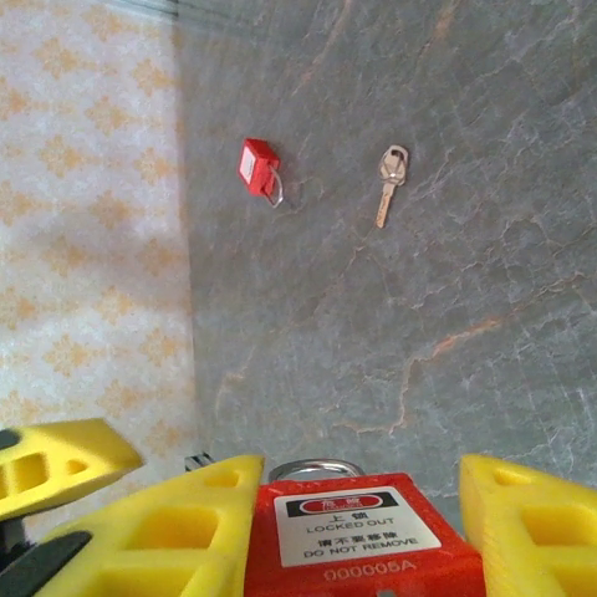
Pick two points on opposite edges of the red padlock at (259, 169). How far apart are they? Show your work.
Real size ≈ 5.3 cm
Edge pixels: (256, 140), (262, 195)
Apparent size = √((262 - 256)² + (195 - 140)²) = 55 px
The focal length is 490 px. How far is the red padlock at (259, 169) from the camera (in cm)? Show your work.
Depth = focal length · real size / apparent size = 490 · 5.3 / 55 = 47.2 cm
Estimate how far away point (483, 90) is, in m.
0.247
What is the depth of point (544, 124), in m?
0.219
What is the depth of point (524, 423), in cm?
23.4
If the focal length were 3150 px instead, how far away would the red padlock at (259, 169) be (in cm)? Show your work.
Depth = focal length · real size / apparent size = 3150 · 5.3 / 55 = 303.5 cm
